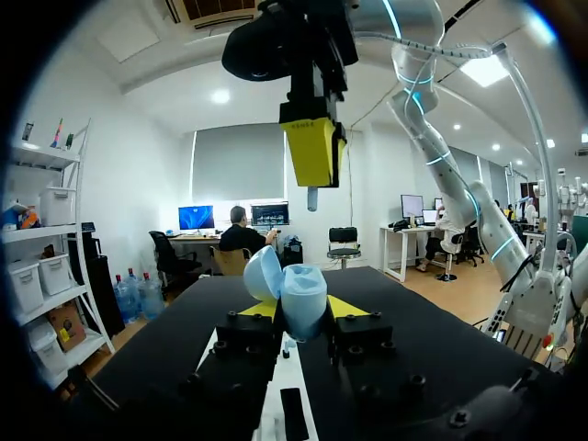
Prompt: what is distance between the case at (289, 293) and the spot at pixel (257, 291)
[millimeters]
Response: 20

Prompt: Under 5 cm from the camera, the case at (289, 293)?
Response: no

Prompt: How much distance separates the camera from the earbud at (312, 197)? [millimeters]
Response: 123

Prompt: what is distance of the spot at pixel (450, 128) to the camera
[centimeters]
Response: 234.6

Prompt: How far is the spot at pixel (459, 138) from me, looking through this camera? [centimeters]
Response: 263.4

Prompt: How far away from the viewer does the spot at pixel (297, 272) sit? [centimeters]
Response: 11.1

